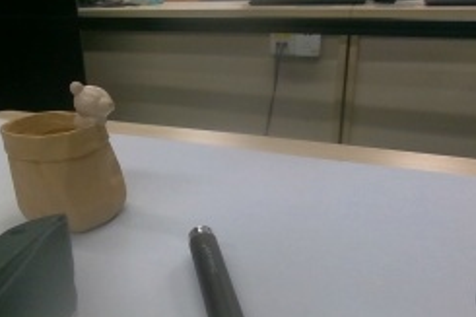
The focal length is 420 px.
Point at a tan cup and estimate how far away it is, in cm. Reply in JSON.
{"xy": [67, 174], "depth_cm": 30.0}
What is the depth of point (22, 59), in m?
1.377
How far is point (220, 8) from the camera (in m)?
1.454
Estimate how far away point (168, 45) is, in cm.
162.9
